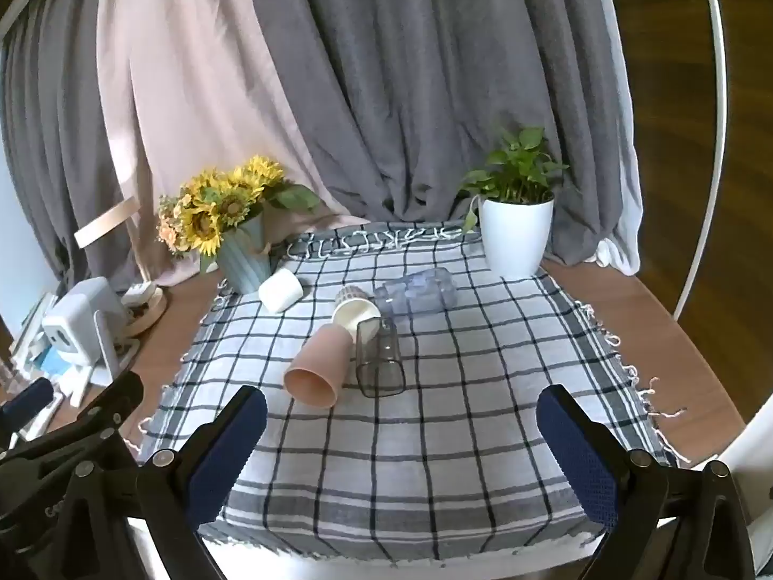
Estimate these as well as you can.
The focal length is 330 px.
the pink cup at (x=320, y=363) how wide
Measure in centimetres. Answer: 6.5 cm
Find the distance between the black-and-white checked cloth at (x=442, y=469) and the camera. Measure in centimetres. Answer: 31.7 cm
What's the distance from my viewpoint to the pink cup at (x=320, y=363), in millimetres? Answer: 384 mm
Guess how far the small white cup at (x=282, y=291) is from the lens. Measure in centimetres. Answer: 57.5 cm
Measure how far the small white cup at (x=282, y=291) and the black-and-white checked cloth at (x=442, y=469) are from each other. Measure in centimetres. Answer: 41.5 cm
